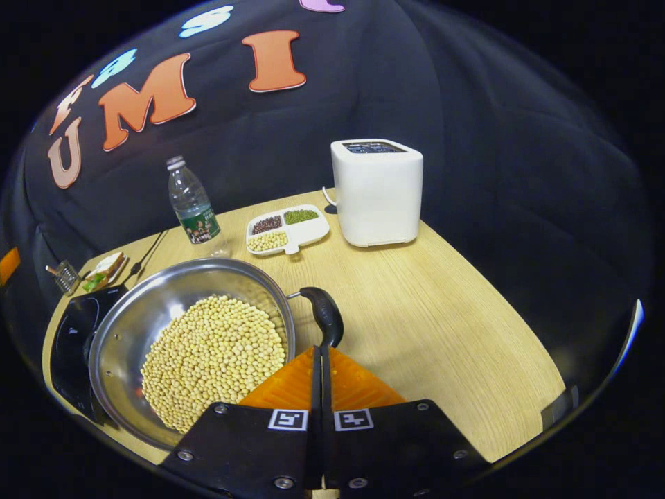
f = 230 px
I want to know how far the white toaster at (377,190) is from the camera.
28.2 cm.
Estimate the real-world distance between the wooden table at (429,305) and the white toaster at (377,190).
17.9 cm.
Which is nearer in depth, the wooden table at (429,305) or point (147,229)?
The wooden table at (429,305).
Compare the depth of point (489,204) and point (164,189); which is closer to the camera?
Point (164,189).
